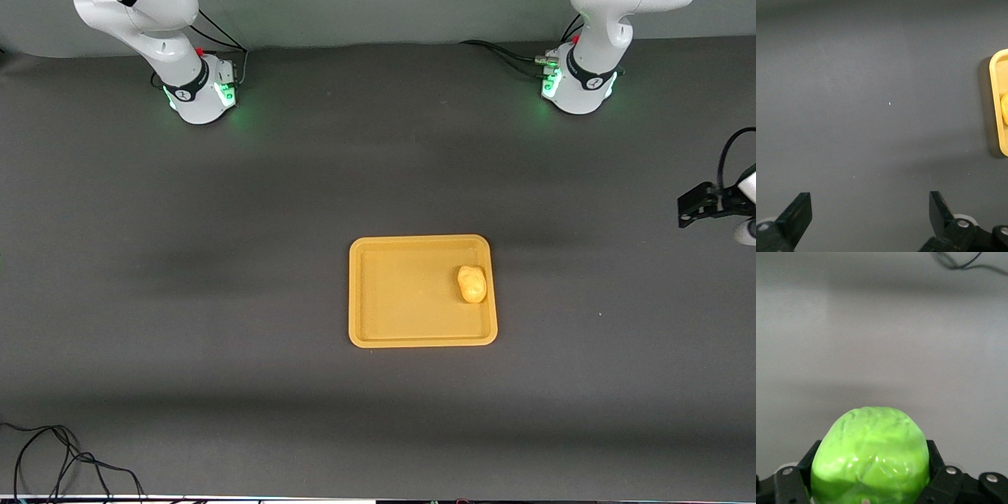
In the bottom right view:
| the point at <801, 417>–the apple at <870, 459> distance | 0.538 metres |
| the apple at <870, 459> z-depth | 0.109 metres |
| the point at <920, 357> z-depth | 0.519 metres |
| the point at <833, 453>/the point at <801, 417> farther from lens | the point at <801, 417> |
